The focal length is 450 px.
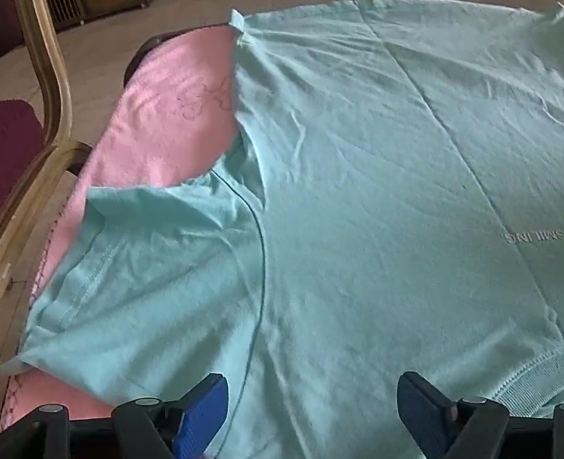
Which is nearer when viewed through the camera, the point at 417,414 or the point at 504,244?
the point at 417,414

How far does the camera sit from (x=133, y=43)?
5.161 ft

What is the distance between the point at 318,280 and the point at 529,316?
4.21 inches

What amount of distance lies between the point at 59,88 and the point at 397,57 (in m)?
0.322

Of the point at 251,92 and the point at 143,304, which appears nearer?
the point at 143,304

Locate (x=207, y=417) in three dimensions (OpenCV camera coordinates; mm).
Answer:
(-21, 51, 113)

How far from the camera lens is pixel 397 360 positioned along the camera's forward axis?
0.184 m

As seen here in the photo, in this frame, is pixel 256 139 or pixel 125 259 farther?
pixel 256 139

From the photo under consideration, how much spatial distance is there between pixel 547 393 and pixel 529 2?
2052 millimetres

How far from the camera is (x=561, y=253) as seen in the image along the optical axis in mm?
210

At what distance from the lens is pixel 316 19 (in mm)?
450

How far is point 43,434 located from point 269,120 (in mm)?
268

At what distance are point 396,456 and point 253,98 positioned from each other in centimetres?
27.5

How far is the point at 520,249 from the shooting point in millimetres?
216

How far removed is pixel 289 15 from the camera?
0.461 metres

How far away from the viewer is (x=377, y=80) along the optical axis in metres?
0.350

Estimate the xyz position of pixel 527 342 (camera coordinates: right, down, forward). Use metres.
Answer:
(0.113, 0.051, 0.178)

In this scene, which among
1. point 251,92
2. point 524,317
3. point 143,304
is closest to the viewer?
point 524,317

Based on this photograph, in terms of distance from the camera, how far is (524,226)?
0.227 metres

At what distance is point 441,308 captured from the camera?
0.199 m

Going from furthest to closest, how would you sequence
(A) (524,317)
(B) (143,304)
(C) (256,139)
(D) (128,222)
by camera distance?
(C) (256,139), (D) (128,222), (B) (143,304), (A) (524,317)

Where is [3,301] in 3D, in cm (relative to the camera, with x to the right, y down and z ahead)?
(-18.3, 4.2, 24.7)

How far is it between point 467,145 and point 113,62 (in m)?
1.511
